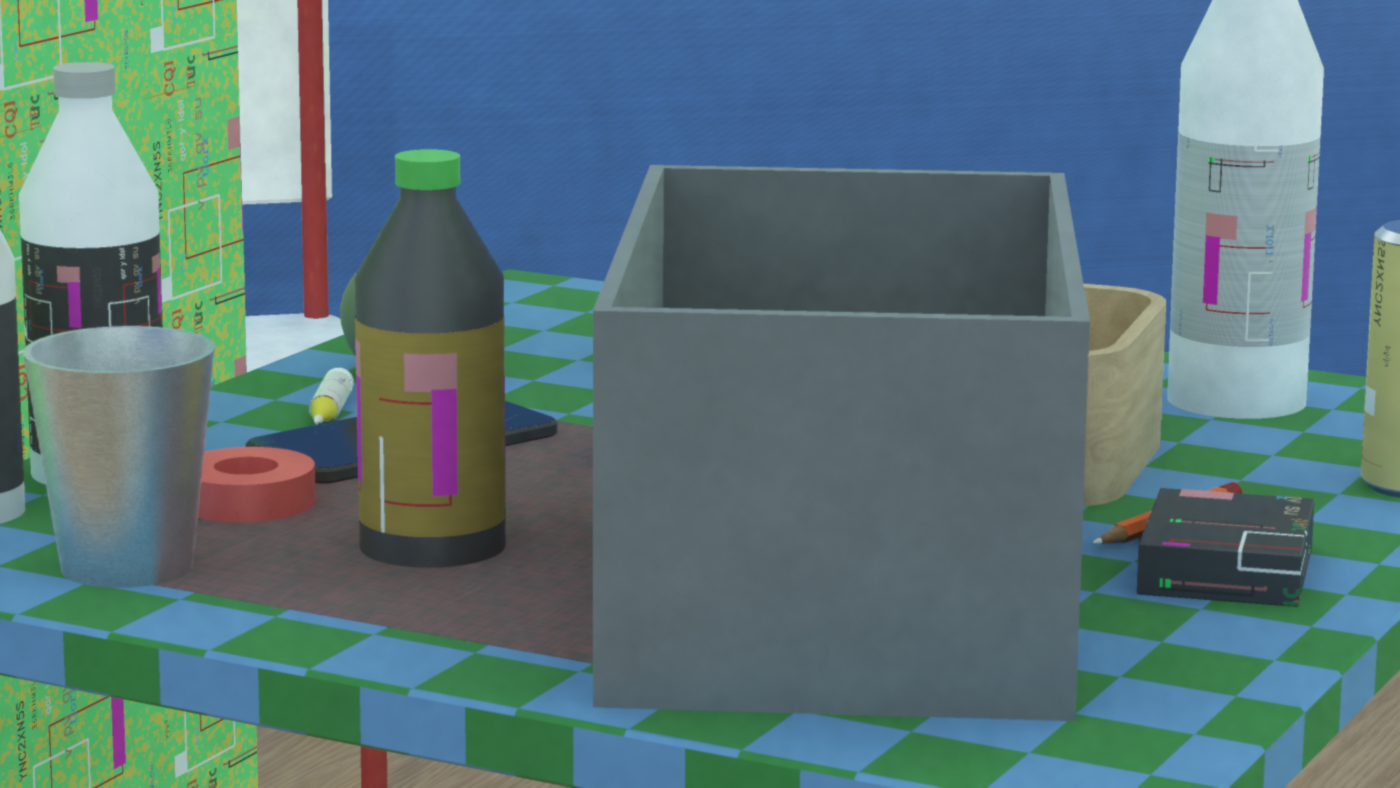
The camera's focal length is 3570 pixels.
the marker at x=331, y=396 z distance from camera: 6.2 feet
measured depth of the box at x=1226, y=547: 5.3 feet
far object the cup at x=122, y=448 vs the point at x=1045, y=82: the point at x=1045, y=82
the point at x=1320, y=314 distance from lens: 15.5 feet
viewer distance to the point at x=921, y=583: 4.8 feet
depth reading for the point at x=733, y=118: 14.6 feet
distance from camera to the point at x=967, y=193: 5.6 feet
